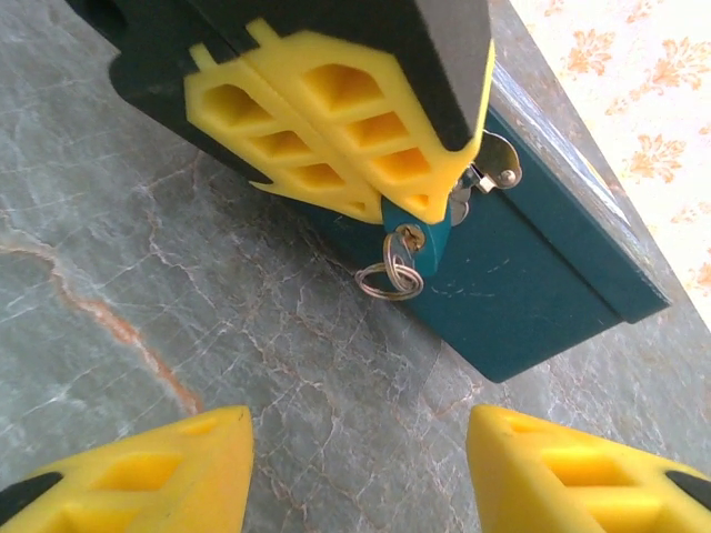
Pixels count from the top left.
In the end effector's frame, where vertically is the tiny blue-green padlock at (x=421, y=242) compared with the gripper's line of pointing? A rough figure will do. Up 1 inch
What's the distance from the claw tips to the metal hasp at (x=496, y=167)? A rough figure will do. About 3 inches
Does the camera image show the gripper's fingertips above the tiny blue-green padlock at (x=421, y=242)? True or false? False
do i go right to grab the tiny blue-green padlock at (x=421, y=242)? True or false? True
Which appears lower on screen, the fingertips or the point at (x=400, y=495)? The point at (x=400, y=495)
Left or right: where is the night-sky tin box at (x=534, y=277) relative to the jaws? Right
